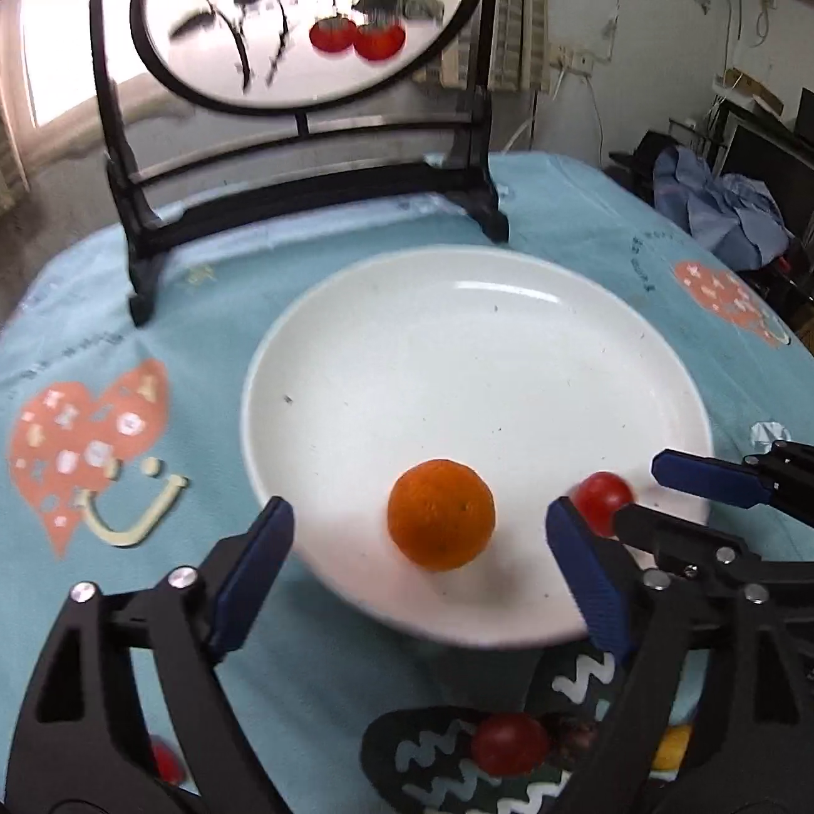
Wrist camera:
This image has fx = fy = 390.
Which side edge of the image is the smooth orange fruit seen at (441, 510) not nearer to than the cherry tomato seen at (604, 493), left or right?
Right
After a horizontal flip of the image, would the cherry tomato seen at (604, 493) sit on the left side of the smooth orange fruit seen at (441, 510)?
Yes
